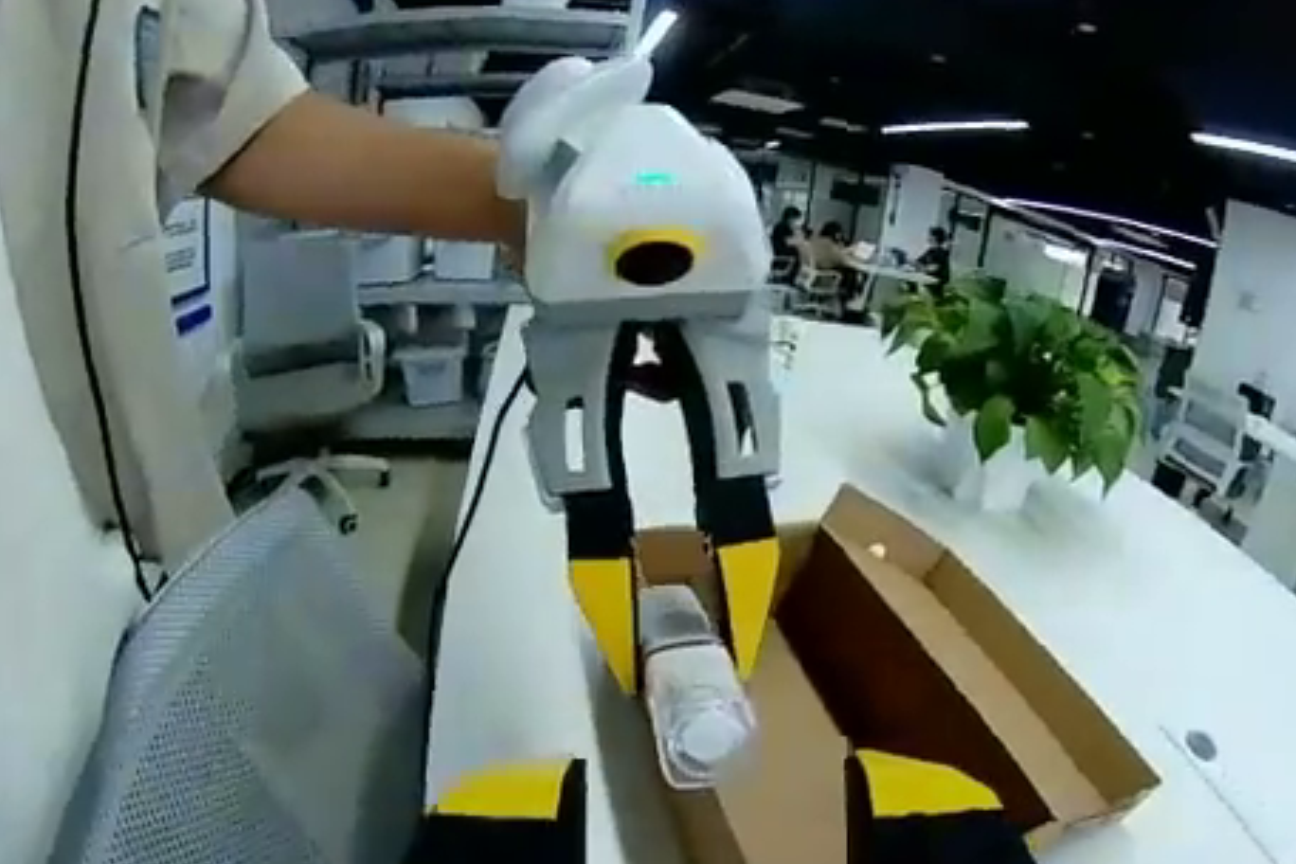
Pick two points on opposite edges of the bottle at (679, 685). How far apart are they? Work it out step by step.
Actual size ≈ 2.7 cm
Opposite edges: (647, 693), (735, 673)
Apparent size = sqrt((735 - 647)^2 + (693 - 673)^2) = 90 px
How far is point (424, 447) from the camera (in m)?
2.447
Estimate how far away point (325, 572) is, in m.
0.306
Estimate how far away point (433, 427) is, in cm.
232.3
